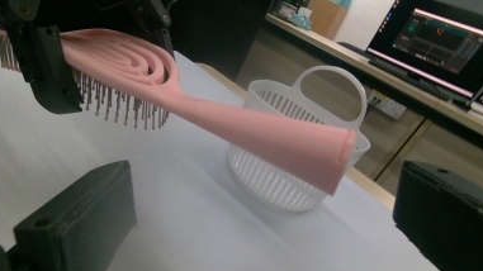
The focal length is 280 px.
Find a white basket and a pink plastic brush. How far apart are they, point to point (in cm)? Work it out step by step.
White basket: at (282, 190), depth ≈ 27.6 cm
Pink plastic brush: at (122, 66), depth ≈ 15.2 cm
Gap in the image plane ≈ 13.8 cm
Depth gap = 27.6 - 15.2 = 12.4 cm
Distance = sqrt(gap in the image plane^2 + depth gap^2) = sqrt(13.8^2 + 12.4^2) = 18.6 cm
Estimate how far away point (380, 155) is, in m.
1.392
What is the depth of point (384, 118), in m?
1.340
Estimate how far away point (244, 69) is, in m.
1.789
